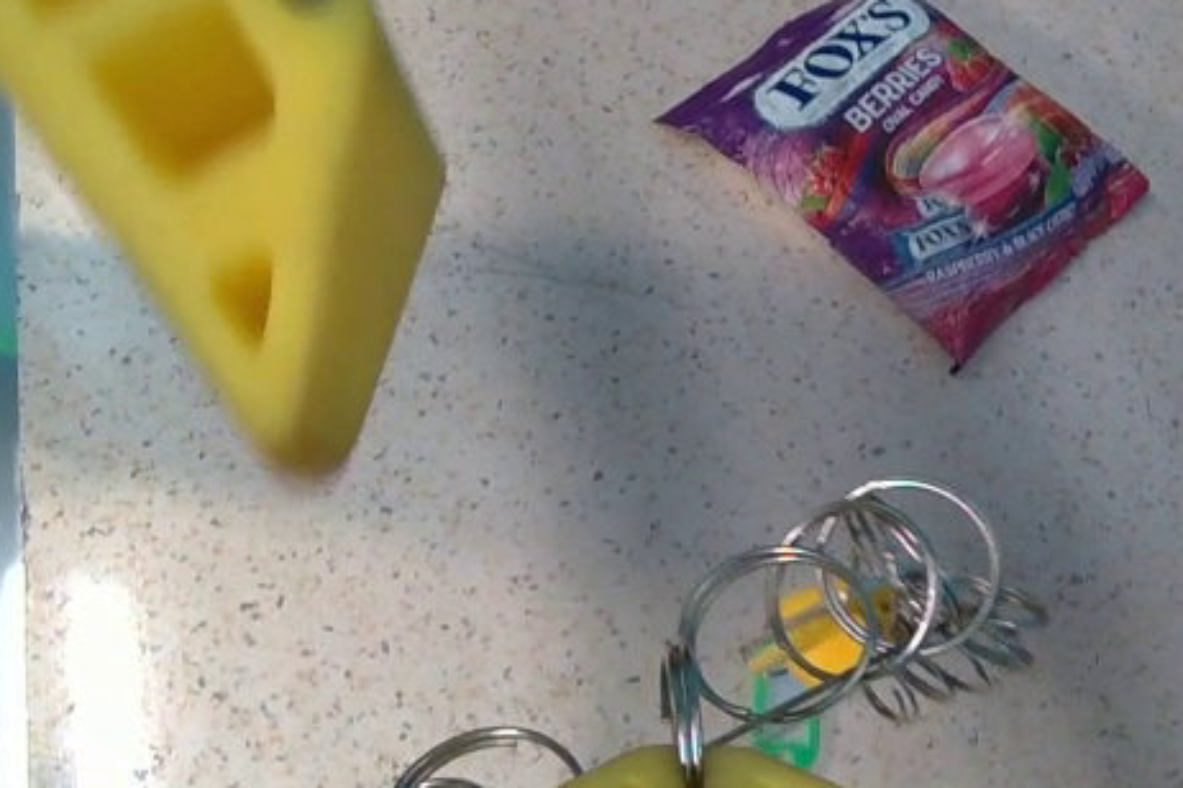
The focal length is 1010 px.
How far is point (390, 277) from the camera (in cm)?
8.3
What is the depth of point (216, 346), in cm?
7.4
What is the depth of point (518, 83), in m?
0.429
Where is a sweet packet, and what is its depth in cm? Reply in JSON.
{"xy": [941, 170], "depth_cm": 39.9}
